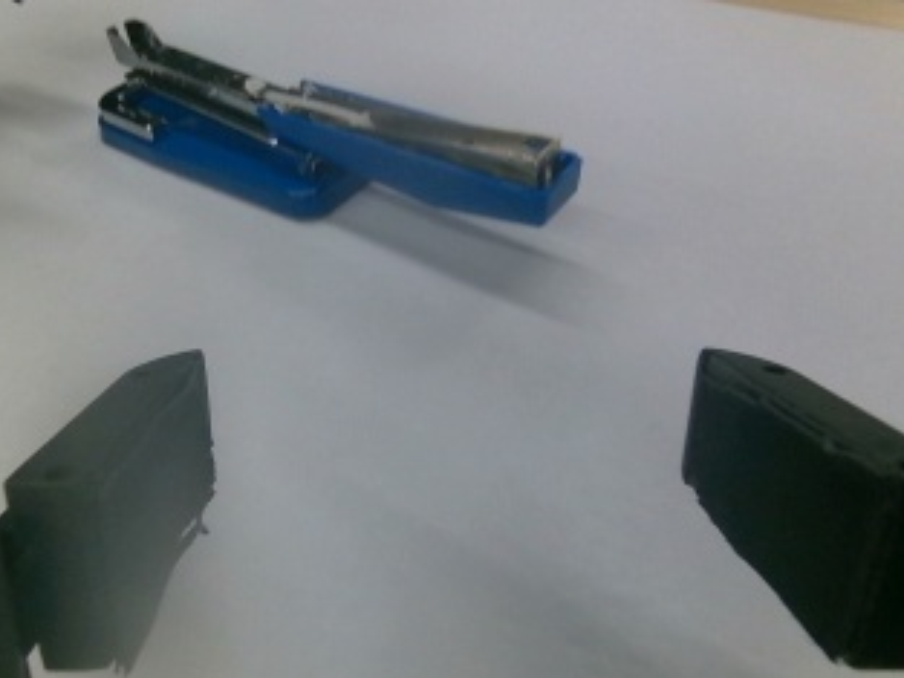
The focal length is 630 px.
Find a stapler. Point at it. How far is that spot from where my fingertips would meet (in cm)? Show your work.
Where the fingertips would meet: at (441, 382), depth: about 11.2 cm
Stapler: at (284, 145), depth: about 22.6 cm
Forward = object depth - fingertip depth = 22.6 - 11.2 = 11.4 cm
Right of the fingertips: about -4.7 cm
Down from the fingertips: about -7.9 cm
Straight-line distance = sqrt(forward^2 + right^2 + down^2) = sqrt(11.4^2 + (-4.7)^2 + (-7.9)^2) = 14.6 cm
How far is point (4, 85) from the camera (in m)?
0.33
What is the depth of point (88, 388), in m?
0.18
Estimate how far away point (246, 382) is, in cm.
17.8
